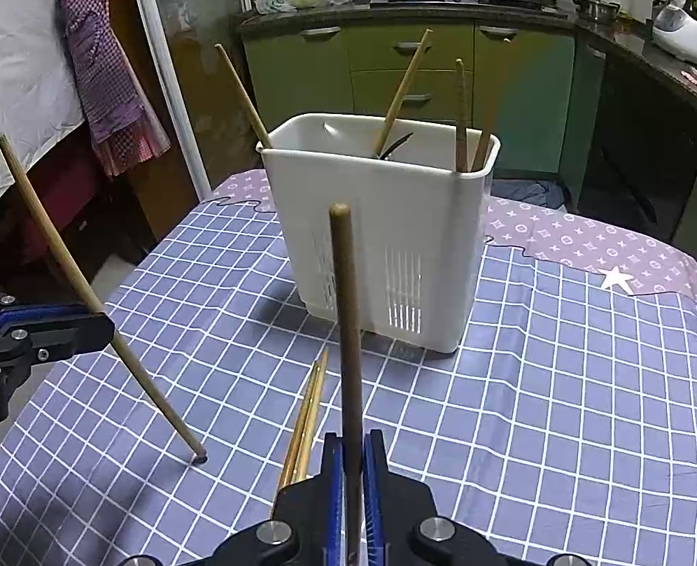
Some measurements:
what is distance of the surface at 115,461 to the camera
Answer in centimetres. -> 27.7 cm.
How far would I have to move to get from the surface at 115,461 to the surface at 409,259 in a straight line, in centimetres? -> 26.4 cm.
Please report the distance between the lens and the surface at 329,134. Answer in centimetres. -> 29.6 cm.
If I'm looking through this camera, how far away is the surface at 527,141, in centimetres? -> 165.4 cm.
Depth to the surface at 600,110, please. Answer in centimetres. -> 120.0 cm.
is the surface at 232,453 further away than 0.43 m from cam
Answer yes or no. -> No.
